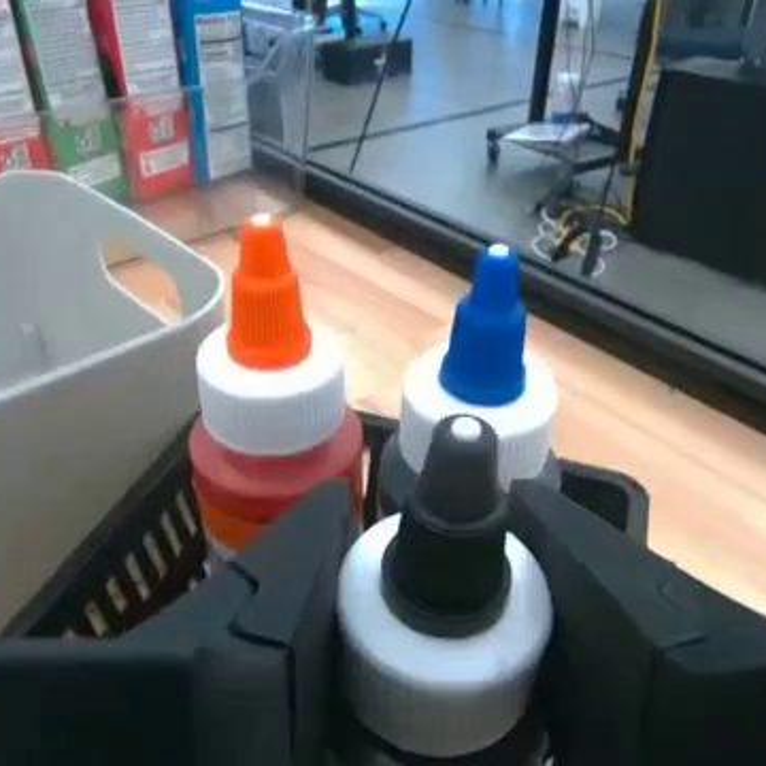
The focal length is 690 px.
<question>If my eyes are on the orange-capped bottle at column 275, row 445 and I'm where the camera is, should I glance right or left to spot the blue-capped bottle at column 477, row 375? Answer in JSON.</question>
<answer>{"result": "right"}</answer>
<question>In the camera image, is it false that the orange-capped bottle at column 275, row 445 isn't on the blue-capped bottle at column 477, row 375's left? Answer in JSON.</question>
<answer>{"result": "yes"}</answer>
